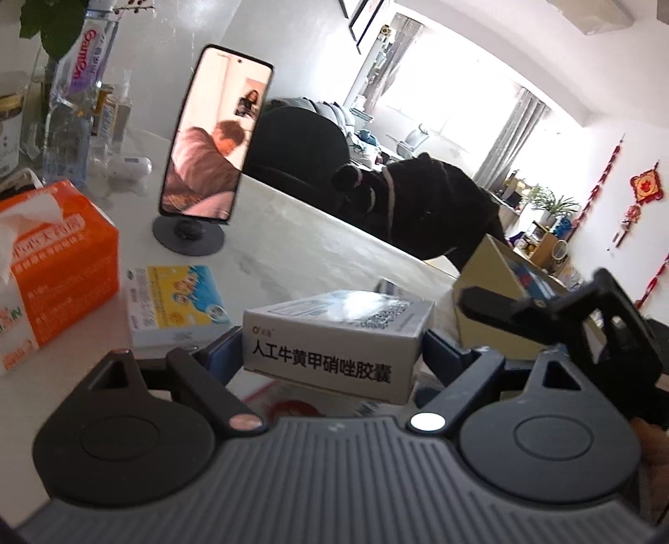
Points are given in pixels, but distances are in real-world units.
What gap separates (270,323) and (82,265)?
14.6cm

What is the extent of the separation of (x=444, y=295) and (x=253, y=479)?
480mm

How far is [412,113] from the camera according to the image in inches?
164.00

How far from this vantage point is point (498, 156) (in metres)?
4.182

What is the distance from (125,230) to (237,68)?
197mm

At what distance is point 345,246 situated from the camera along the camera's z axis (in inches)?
18.47

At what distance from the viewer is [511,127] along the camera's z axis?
12.853ft

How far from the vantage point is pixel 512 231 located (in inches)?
150.93

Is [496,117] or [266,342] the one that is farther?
[496,117]

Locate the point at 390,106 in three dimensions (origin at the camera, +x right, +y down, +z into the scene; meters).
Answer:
(0.787, -2.231, 4.159)

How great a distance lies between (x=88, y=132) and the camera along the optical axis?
0.804ft

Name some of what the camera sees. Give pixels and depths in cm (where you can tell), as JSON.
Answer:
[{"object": "white medicine box", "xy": [334, 330], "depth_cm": 10.9}, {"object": "orange tissue box", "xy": [54, 260]}, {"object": "stand", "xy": [188, 238], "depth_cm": 31.0}, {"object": "water bottle", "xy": [70, 125]}]

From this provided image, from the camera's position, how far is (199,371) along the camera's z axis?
0.078 m

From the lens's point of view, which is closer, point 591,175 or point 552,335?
point 552,335

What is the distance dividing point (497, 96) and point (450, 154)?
4.058 ft

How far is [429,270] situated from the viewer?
53.8cm

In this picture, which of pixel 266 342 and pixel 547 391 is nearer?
pixel 547 391

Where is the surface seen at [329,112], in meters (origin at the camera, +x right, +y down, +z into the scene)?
(-0.050, -1.044, 2.064)
